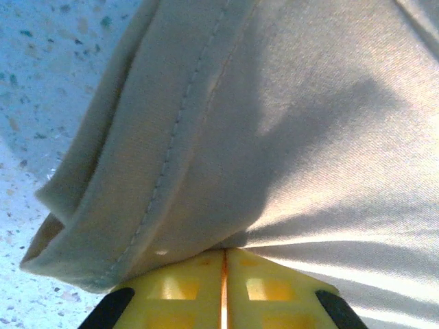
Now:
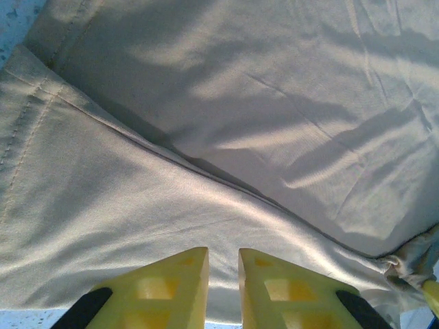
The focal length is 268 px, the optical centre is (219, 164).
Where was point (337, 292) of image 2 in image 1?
on the gripper
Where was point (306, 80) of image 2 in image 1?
out of view
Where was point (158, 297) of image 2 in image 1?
on the gripper
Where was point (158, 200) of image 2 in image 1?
hidden
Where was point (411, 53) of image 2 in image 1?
out of view
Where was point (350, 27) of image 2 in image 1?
out of view
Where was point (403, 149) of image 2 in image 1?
out of view
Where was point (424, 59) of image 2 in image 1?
out of view
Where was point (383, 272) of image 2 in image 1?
out of view
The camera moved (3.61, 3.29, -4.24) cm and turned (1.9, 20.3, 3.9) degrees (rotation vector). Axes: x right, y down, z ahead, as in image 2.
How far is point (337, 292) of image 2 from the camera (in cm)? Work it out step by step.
In image 1: it moves with the camera, so can't triangulate
Depth by eye ~ 6.1 cm
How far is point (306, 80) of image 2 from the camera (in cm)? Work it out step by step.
In image 1: out of view, so can't triangulate
Depth by eye ~ 17.8 cm
